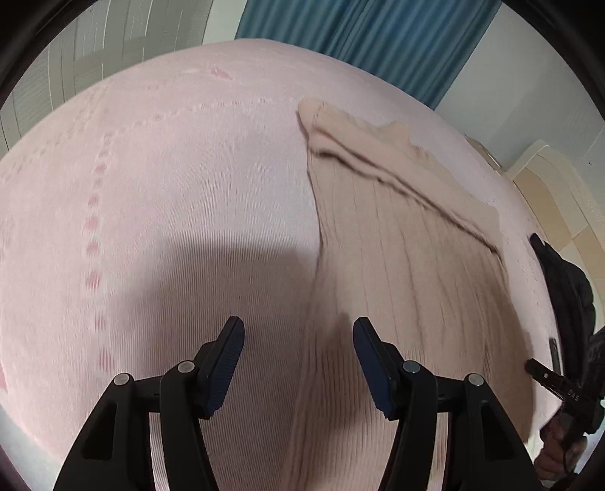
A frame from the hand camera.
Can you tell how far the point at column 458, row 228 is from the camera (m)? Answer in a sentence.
The camera sees the point at column 458, row 228 at a depth of 0.288 m.
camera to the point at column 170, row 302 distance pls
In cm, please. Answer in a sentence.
The camera sees the point at column 170, row 302 at a depth of 12.6 cm.
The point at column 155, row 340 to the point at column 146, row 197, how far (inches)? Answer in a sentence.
As the crow flies, the point at column 155, row 340 to the point at column 146, row 197 is 4.5 in.
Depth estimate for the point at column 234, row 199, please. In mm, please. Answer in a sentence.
The camera sees the point at column 234, row 199 at a depth of 180 mm.
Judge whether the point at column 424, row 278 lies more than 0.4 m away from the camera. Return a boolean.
False
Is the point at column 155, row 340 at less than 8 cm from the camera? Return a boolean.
False
